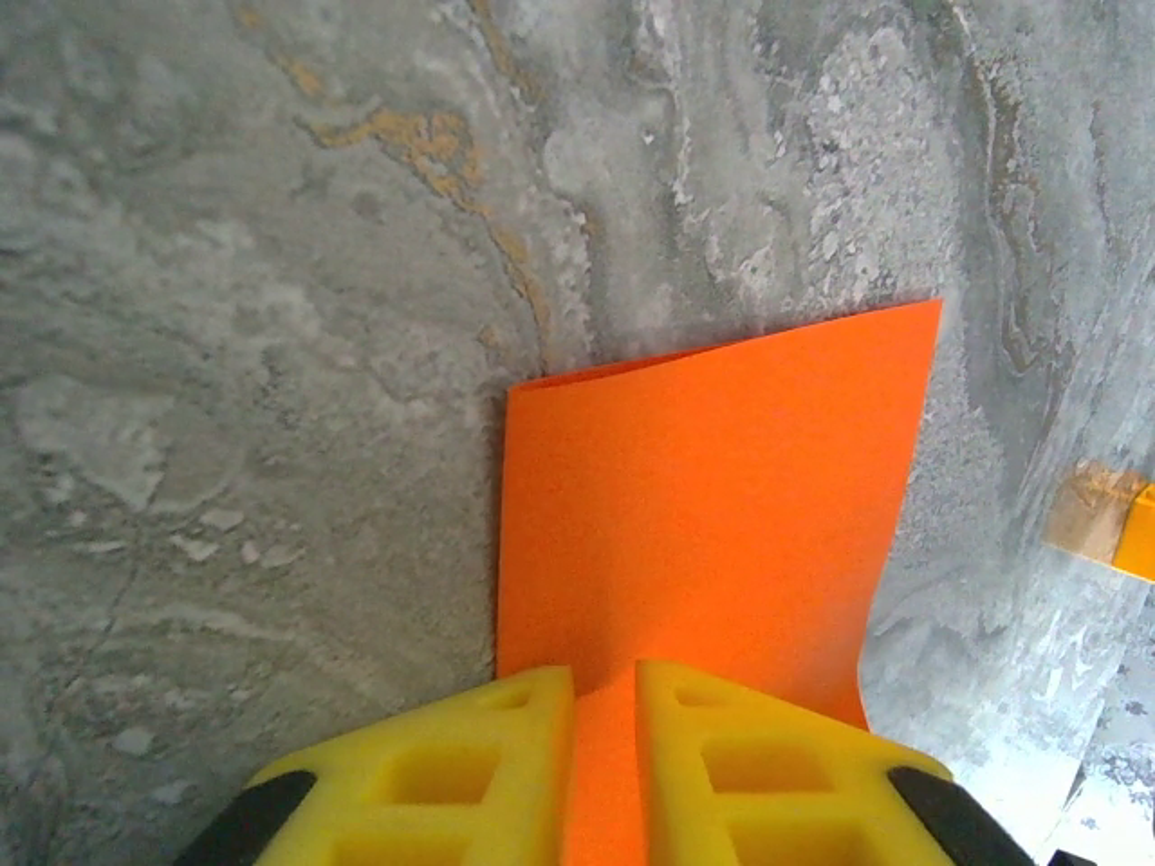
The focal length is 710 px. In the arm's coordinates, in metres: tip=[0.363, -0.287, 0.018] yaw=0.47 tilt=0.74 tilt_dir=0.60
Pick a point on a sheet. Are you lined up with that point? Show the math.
Sheet: pixel (722, 488)
Where the gripper would land if it went straight down: (586, 693)
Error right in the image ≈ 0.024 m
Error up in the image ≈ 0.024 m
Image right, in the arm's axes = (cos(yaw), sin(yaw)) = (cos(0.47), sin(0.47)) = (0.892, 0.453)
Image up, in the arm's axes = (-sin(yaw), cos(yaw)) = (-0.453, 0.892)
Move = error right * image right + error up * image up = 0.024 * (0.892, 0.453) + 0.024 * (-0.453, 0.892) = (0.011, 0.032) m
Goal = tip + move = (0.363, -0.287) + (0.011, 0.032) = (0.374, -0.255) m
Length of the move = sqrt(0.011^2 + 0.032^2) = 0.034 m
Lined up (within 0.02 m)? 0.034 >= 0.02, so no
